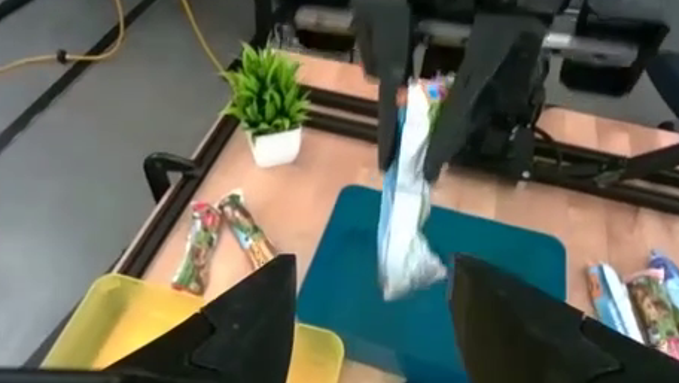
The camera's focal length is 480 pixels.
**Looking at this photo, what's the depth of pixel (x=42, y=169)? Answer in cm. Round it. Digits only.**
179

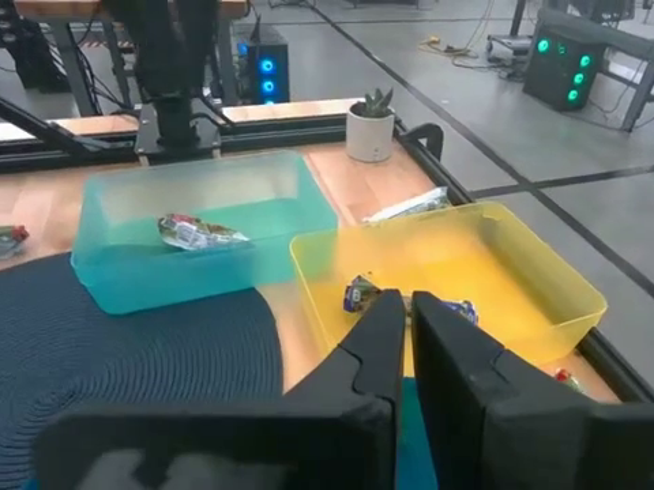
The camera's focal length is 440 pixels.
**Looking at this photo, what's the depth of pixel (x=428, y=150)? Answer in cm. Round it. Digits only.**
72

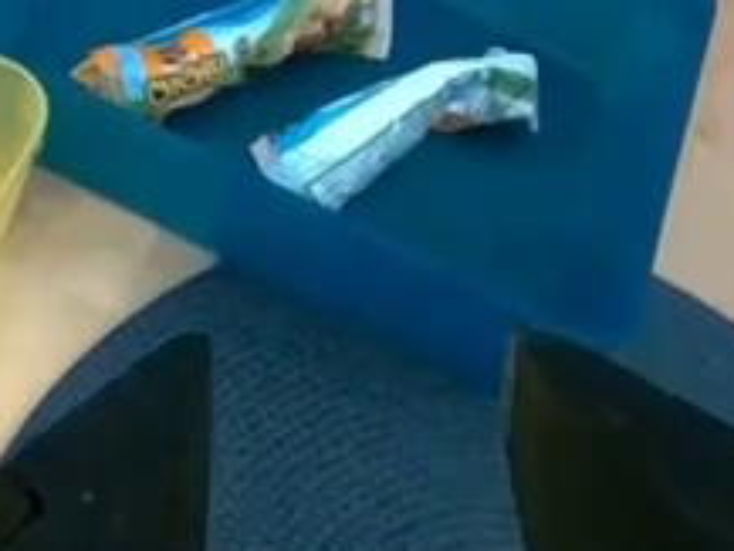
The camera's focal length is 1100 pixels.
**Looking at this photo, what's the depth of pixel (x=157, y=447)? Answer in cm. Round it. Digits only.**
8

